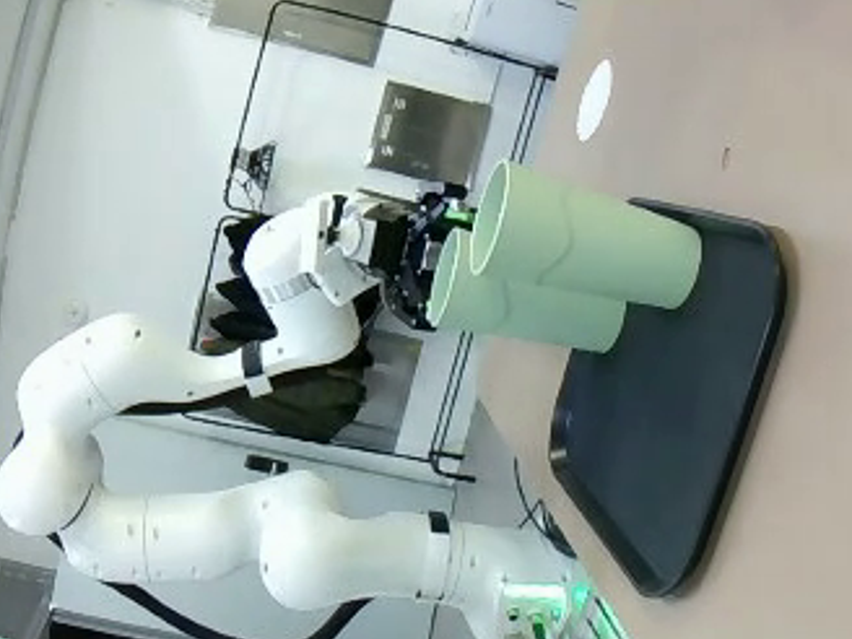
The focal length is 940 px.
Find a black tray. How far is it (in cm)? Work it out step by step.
Location: (653, 419)
Edges: (608, 547), (720, 215)
Size in pixels = √((720 - 608)² + (547 - 215)²) = 350 px
Actual size ≈ 26.5 cm
Depth = focal length × actual size / size in pixels = 940 × 26.5 / 350 = 71.2 cm
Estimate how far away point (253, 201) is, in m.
4.231
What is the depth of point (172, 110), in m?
4.070
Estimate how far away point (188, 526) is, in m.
1.067
